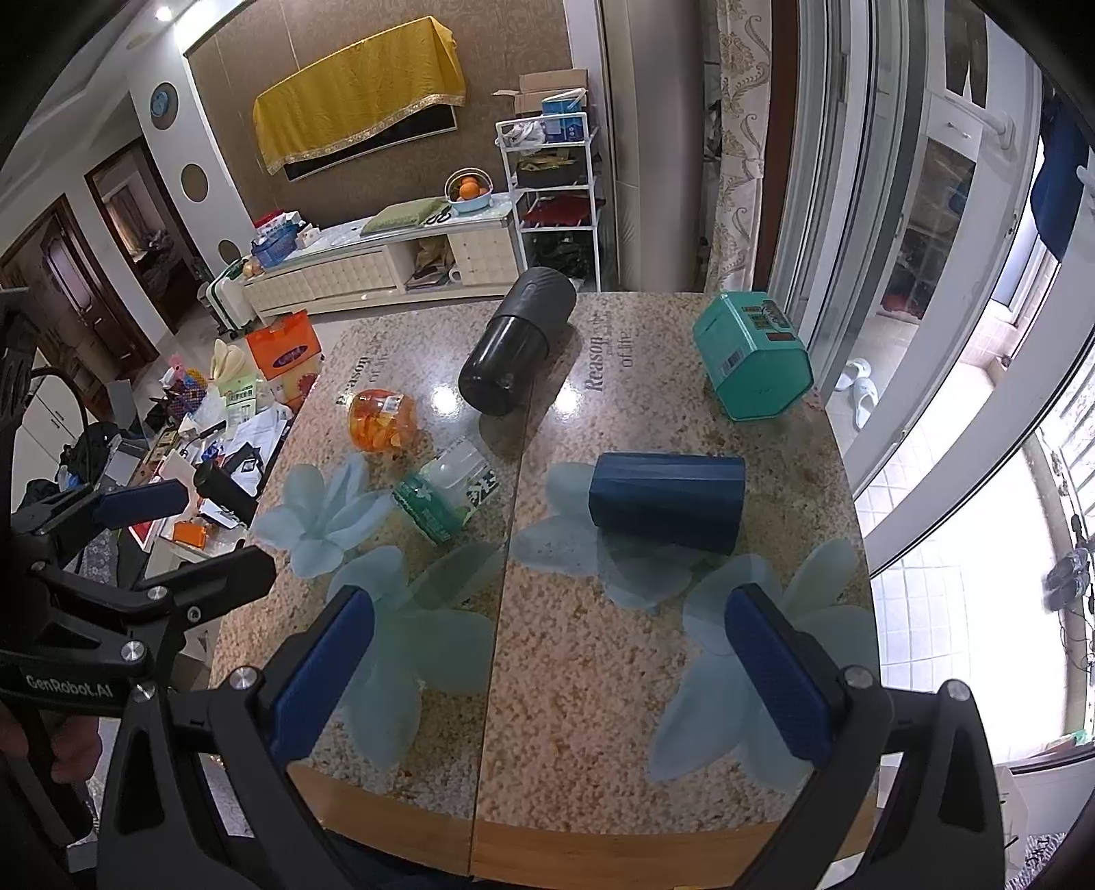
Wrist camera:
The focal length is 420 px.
Tell me if the dark blue cup at (666, 501) would slide into a 20 cm opening without touching the sides.
Answer: yes
Which is nearest the camera out of the speckled stone bench at (581, 650) and the black flask at (509, 355)?
Answer: the speckled stone bench
